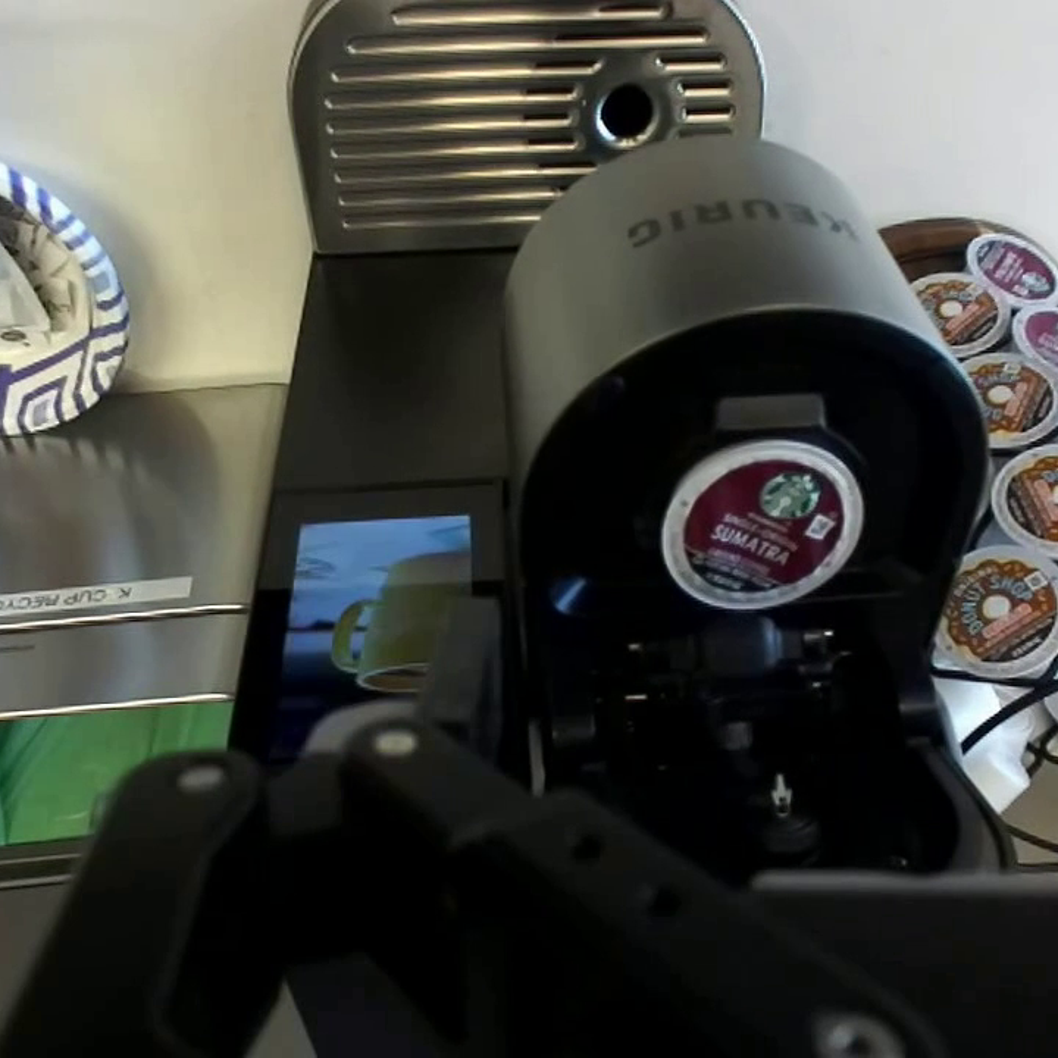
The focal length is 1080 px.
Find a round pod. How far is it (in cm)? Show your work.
Location: (764, 525)
Edges: (661, 551), (861, 497)
Span in the image = √((861 − 661)² + (551 − 497)²) = 207 px
Actual span ≈ 5.0 cm
Distance from the camera = focal length × actual span ÷ span in the image = 1080 × 5.0 ÷ 207 = 26.1 cm
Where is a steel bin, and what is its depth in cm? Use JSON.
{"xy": [63, 513], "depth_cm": 50.2}
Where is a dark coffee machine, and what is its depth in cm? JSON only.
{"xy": [692, 250], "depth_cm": 25.3}
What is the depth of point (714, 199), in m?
0.268
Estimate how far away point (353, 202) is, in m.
0.471
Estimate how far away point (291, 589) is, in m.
0.335
